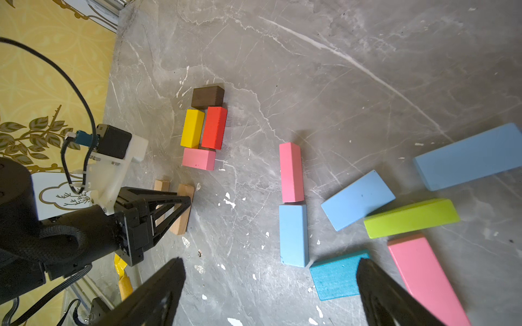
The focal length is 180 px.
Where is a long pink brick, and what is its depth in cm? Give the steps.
Pixel: (292, 187)
Opposite edges: (280, 173), (302, 171)
Apparent span = √((302 - 280)² + (173 - 171)²) = 22 px
Physical span ≈ 2.5 cm
Distance from the camera = focal length × physical span / apparent span = 180 × 2.5 / 22 = 20.5 cm
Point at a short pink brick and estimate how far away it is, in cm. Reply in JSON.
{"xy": [200, 159], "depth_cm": 28.8}
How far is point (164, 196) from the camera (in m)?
0.253
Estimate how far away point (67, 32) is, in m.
0.487
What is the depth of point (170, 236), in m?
0.329
